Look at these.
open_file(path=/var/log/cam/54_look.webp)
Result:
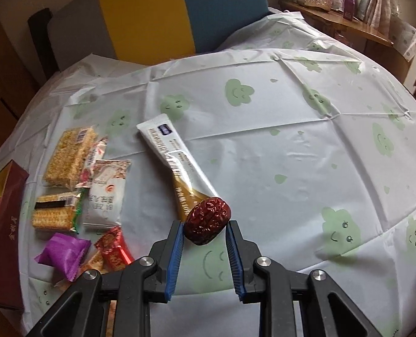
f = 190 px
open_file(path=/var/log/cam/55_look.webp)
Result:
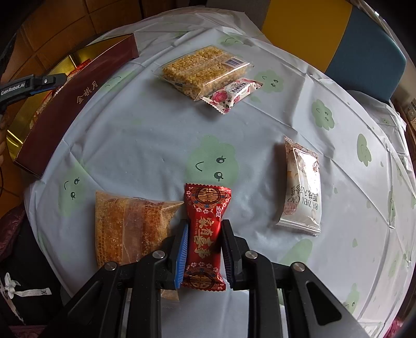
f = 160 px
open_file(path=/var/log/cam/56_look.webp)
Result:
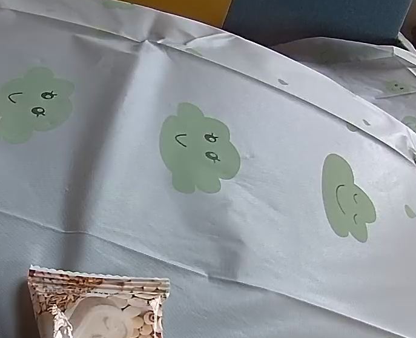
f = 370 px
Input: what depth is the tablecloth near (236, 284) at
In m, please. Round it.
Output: 0.15
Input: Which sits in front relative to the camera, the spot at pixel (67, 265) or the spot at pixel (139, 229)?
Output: spot at pixel (67, 265)
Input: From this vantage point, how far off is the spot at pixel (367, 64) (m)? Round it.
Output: 0.71
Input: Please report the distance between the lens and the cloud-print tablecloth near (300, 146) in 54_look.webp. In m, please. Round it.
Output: 0.20
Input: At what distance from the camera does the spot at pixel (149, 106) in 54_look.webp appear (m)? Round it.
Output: 0.27
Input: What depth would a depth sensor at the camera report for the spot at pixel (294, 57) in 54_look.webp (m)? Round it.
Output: 0.31
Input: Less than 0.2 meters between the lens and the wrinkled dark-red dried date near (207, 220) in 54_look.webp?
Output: yes
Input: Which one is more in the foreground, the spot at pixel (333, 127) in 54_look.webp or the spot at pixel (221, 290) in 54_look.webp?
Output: spot at pixel (221, 290) in 54_look.webp
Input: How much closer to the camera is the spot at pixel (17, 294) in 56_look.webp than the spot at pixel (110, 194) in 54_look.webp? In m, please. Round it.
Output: 0.07
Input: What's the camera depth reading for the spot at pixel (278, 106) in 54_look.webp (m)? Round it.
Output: 0.24
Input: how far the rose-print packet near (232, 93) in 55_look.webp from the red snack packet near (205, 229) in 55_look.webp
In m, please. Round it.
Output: 0.14
